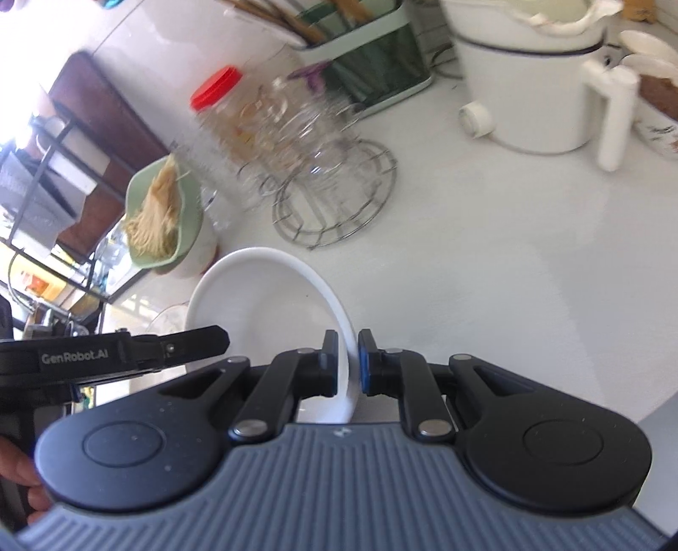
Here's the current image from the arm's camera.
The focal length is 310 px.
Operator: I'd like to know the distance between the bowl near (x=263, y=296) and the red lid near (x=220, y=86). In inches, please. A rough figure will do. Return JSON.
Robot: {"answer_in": 14}
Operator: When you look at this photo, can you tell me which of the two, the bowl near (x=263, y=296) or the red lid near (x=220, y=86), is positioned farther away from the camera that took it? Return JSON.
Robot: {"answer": "red lid"}
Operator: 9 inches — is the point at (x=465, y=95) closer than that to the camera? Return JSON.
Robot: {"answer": false}
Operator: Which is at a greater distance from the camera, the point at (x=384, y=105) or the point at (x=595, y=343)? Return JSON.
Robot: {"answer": "point at (x=384, y=105)"}
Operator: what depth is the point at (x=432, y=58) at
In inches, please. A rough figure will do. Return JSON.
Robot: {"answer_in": 17}
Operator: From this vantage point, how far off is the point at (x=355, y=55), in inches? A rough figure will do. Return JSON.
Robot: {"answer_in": 14}
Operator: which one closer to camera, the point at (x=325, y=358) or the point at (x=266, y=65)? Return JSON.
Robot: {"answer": "point at (x=325, y=358)"}
